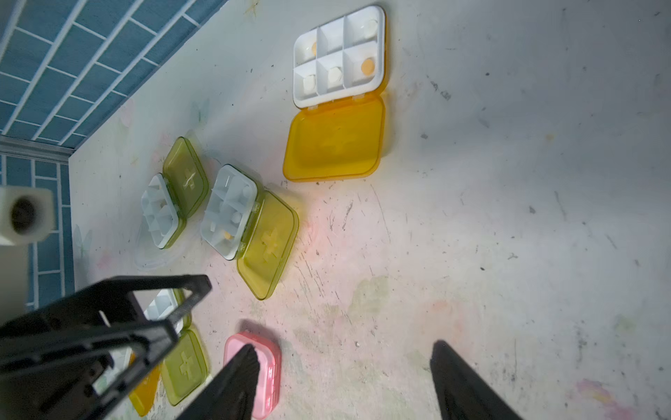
Which side would I find the yellow-green lid at pixel [271, 231] on relative to my fingers, left or right?
A) right
B) left
B)
How far must you still advance to be level with the yellow-green lid at pixel [271, 231]?
A) 9 cm
B) 17 cm
B)
